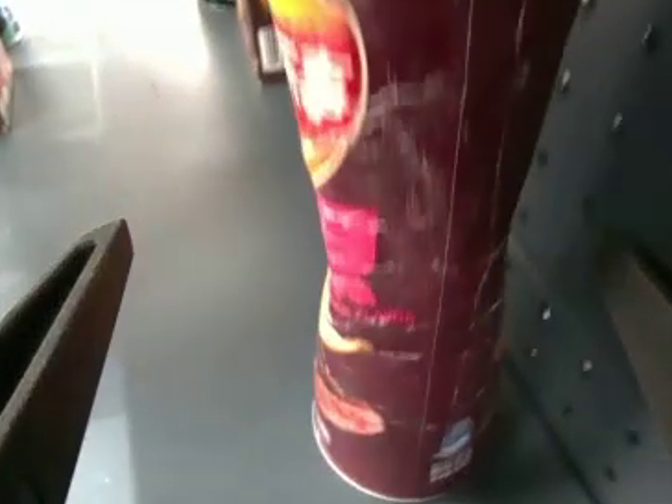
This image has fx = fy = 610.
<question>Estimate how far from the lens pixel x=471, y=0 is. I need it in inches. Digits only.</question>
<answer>3.7</answer>
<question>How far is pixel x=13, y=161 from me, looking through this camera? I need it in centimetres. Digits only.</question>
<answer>37.5</answer>
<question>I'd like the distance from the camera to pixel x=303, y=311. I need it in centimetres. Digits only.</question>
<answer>29.8</answer>
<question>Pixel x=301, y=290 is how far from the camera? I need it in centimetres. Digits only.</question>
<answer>30.8</answer>
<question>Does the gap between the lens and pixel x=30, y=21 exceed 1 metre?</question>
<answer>No.</answer>
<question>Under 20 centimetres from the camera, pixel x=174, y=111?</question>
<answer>No.</answer>
